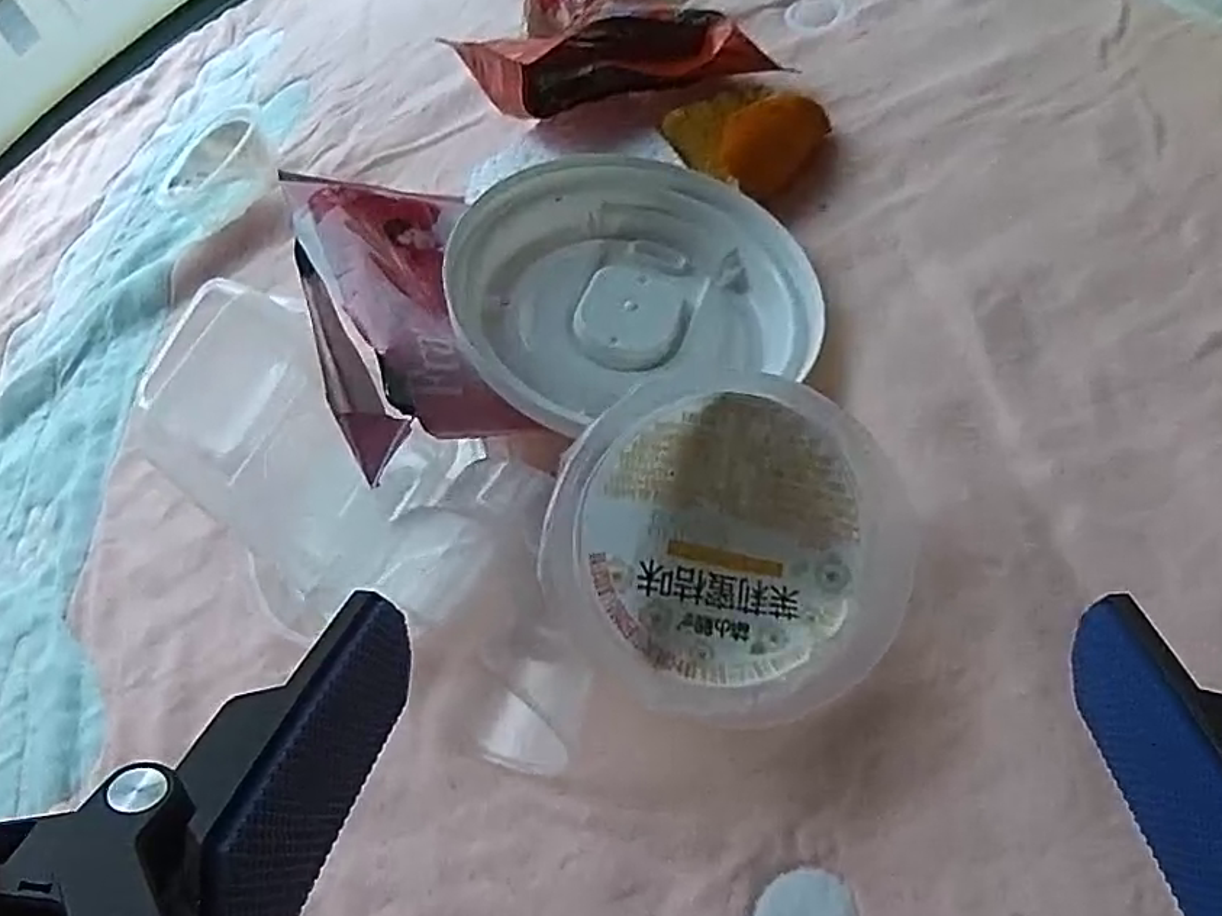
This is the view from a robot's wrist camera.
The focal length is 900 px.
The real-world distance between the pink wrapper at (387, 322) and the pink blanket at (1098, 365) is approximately 17 centimeters.
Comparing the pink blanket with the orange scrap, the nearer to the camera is the pink blanket.
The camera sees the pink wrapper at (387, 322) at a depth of 21 centimeters.
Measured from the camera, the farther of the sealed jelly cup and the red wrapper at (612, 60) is the red wrapper.
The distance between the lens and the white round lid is 23 centimeters.
